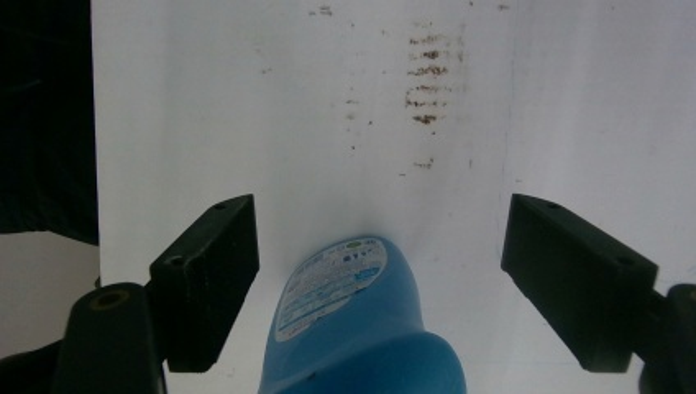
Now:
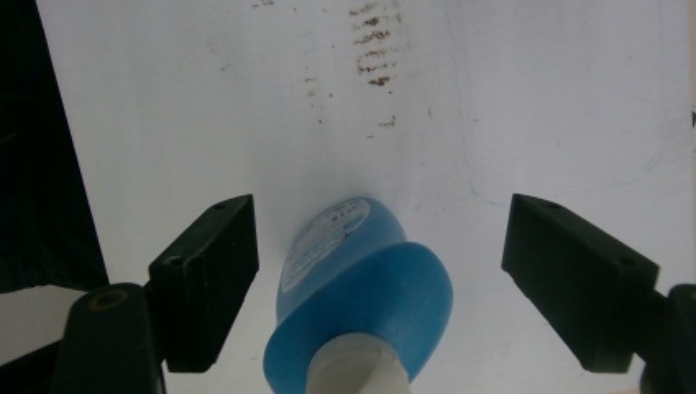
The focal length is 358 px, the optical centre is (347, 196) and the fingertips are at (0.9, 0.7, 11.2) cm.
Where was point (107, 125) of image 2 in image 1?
[132, 105]
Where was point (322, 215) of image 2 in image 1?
[333, 247]
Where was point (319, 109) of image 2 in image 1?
[354, 134]
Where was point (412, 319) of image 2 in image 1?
out of view
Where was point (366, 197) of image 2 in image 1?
[384, 238]
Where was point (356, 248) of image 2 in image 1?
[366, 319]
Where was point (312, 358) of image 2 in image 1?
out of view
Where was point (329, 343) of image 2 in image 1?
out of view
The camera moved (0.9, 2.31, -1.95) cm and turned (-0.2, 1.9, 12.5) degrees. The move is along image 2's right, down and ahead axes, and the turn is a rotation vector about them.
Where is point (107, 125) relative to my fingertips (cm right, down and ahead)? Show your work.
In image 1: (132, 105)
Lens distortion: small
Without the rotation = (132, 105) rotated by (0.2, -1.9, -12.5) degrees = (100, 153)
Shift in y = 153 − 125 = 28 px
Pixels from centre = 153 − 196 = -43 px
Depth = (focal length × move down − pixels from centre × move ahead) ÷ shift = (358 × 2.31 − (-43) × (-1.95)) ÷ 28 = (826.98 − 83.85) ÷ 28 = 743.13 ÷ 28 = 26.5 cm
Right of the camera = (x − centre x) × depth ÷ focal length = (107 − 347) × 26.5 ÷ 358 = -17.8 cm
Down from the camera = (y − centre y) × depth ÷ focal length = (125 − 196) × 26.5 ÷ 358 = -5.3 cm
Offset = (right, down, depth) − fingertips = (-17.8, -5.3, 26.5) − (0.9, 0.7, 11.2) = (-18.7, -6.0, 15.3) cm
Between the fingers? no
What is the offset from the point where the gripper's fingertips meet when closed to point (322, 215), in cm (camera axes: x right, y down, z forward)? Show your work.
In image 1: (333, 247)
Lens distortion: small
Without the rotation = (333, 247) rotated by (0.2, -1.9, -12.5) degrees = (332, 249)
Shift in y = 249 − 215 = 34 px
Pixels from centre = 249 − 196 = 53 px
Depth = (focal length × move down − pixels from centre × move ahead) ÷ shift = (358 × 2.31 − 53 × (-1.95)) ÷ 34 = (826.98 − (-103.35)) ÷ 34 = 930.33 ÷ 34 = 27.4 cm
Right of the camera = (x − centre x) × depth ÷ focal length = (322 − 347) × 27.4 ÷ 358 = -1.9 cm
Down from the camera = (y − centre y) × depth ÷ focal length = (215 − 196) × 27.4 ÷ 358 = 1.5 cm
Offset = (right, down, depth) − fingertips = (-1.9, 1.5, 27.4) − (0.9, 0.7, 11.2) = (-2.8, 0.8, 16.2) cm
Between the fingers? no
